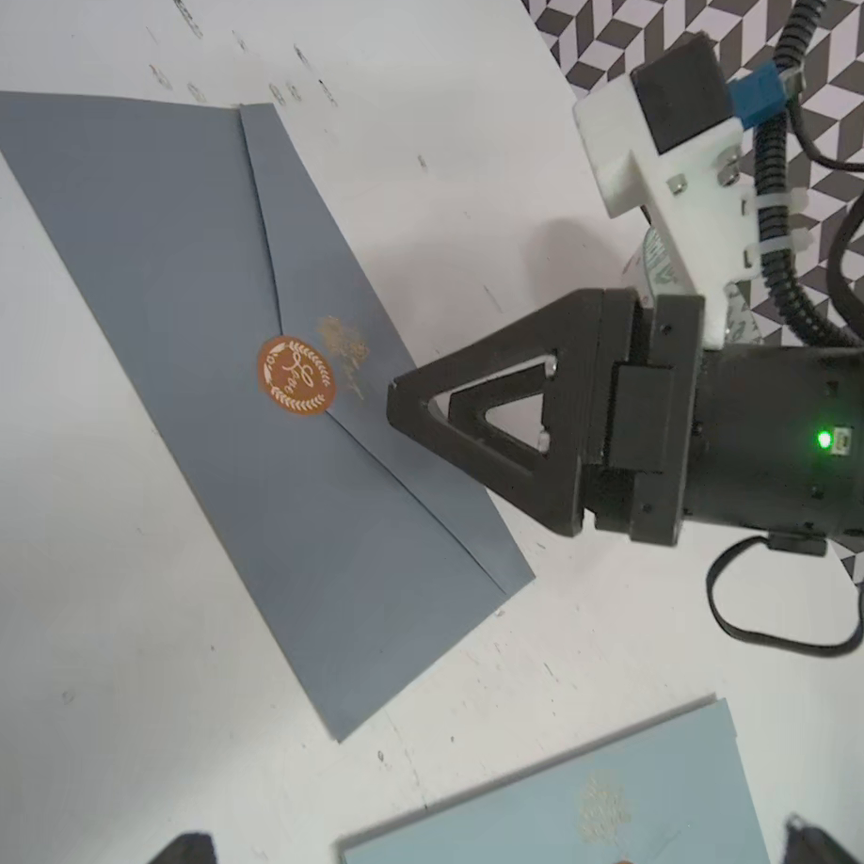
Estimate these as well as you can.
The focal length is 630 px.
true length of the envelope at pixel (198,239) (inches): 9.0
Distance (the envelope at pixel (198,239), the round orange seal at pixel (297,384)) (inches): 2.4
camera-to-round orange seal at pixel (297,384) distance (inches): 9.4
